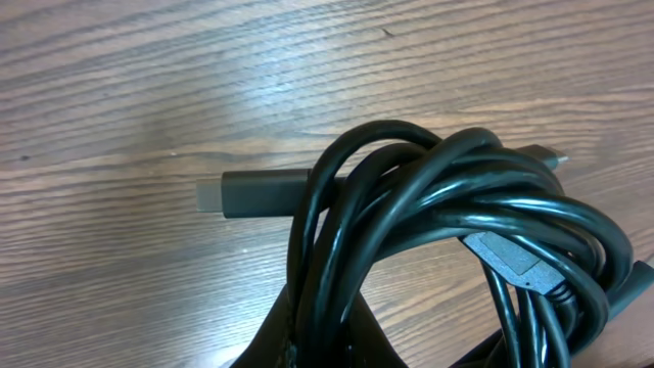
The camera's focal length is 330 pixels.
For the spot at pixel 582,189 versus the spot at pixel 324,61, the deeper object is the spot at pixel 582,189.
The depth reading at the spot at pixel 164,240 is 24 centimeters.
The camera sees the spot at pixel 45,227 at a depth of 21 centimeters.
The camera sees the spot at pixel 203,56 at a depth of 22 centimeters.
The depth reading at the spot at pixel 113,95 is 21 centimeters.
